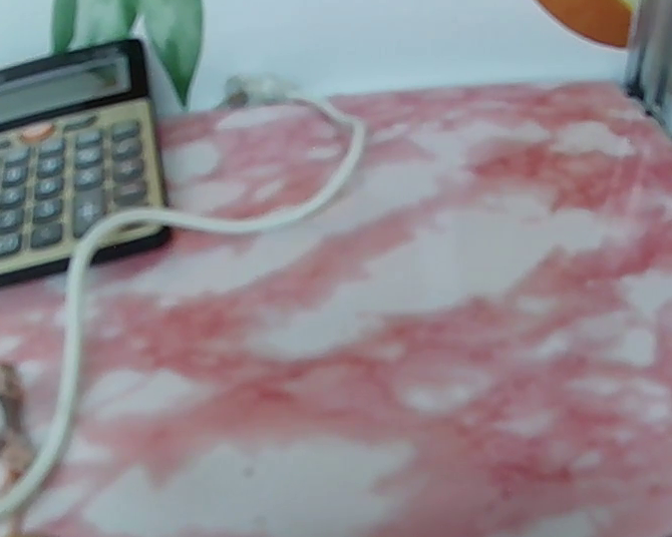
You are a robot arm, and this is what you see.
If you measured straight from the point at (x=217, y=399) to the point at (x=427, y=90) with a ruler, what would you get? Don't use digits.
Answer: twenty-seven centimetres
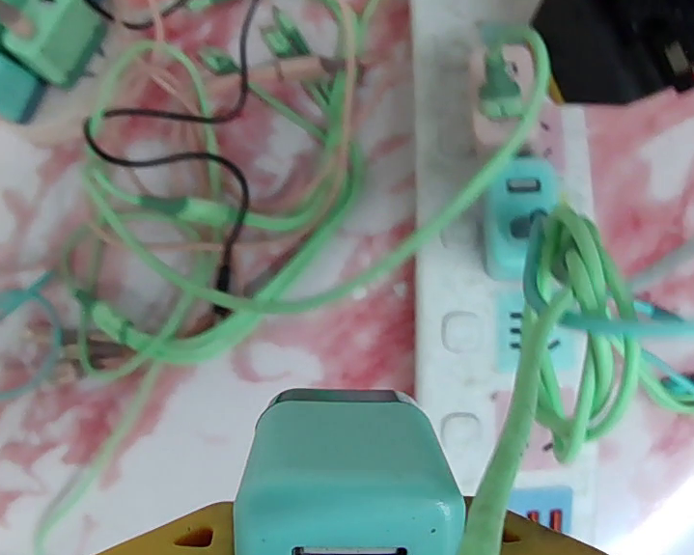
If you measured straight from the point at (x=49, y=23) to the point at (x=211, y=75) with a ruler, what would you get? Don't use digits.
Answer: nine centimetres
